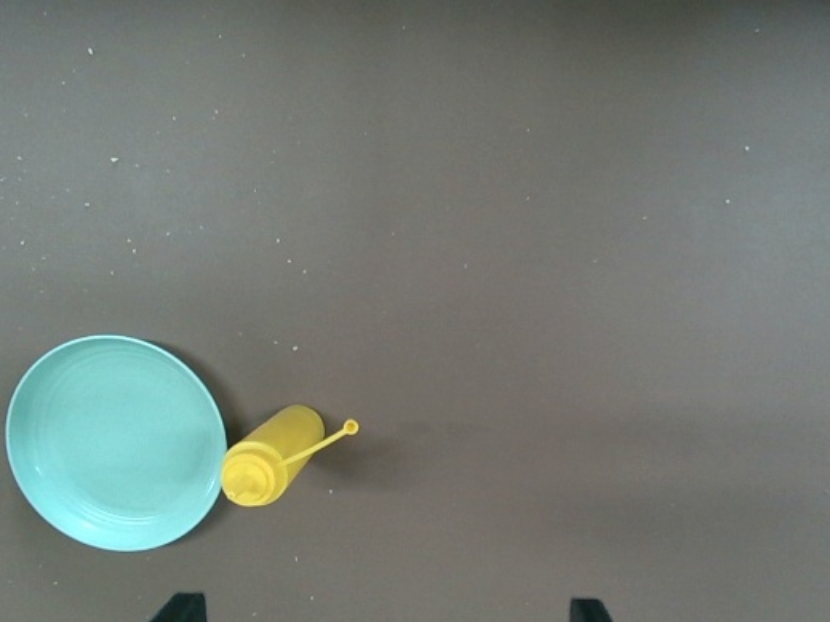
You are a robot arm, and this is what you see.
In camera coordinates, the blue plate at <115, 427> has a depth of 56.5 cm.
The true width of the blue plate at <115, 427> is 19.7 cm.
